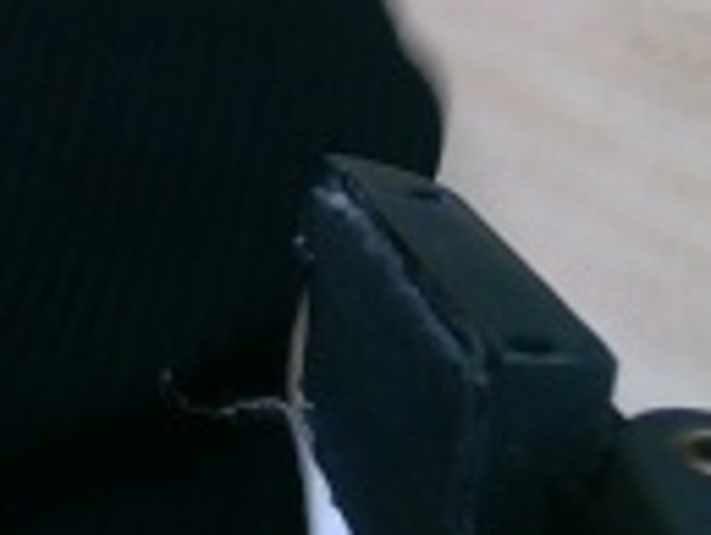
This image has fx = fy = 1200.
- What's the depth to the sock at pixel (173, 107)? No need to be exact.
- 20 cm
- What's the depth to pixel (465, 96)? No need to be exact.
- 22 cm
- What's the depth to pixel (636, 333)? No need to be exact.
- 20 cm
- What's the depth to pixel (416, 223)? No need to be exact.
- 9 cm
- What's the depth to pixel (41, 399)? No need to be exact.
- 17 cm
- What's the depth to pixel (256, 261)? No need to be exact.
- 19 cm
